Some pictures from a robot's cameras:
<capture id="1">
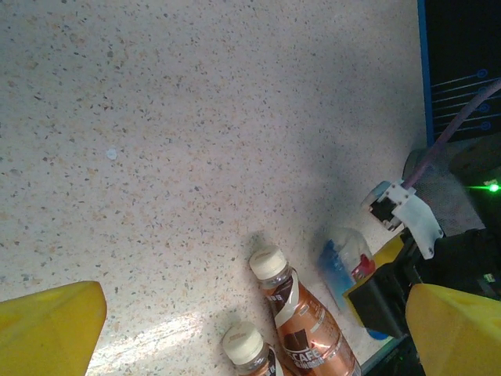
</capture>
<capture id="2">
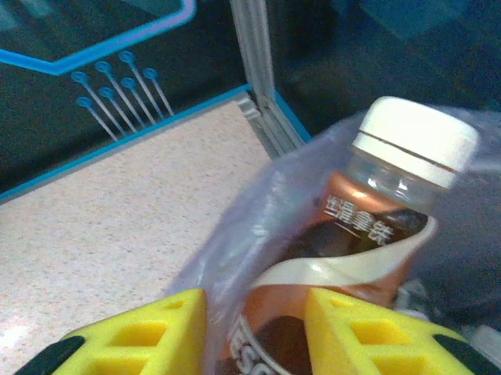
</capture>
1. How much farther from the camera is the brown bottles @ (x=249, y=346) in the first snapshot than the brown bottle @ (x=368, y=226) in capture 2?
15.3 centimeters.
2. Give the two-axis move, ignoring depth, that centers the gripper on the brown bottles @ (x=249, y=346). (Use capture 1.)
Left 0.4 centimeters / down 15.6 centimeters.
